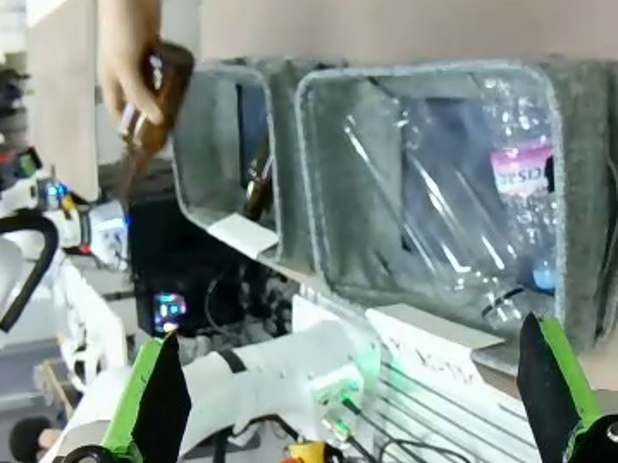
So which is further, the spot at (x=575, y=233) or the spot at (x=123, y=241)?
The spot at (x=123, y=241).
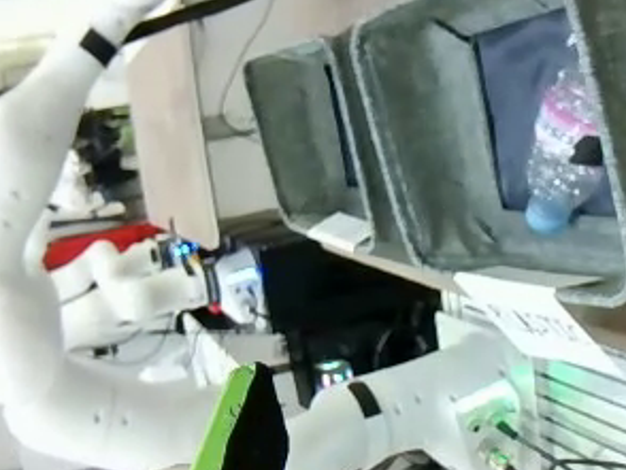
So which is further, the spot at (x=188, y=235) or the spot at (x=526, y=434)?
The spot at (x=188, y=235).
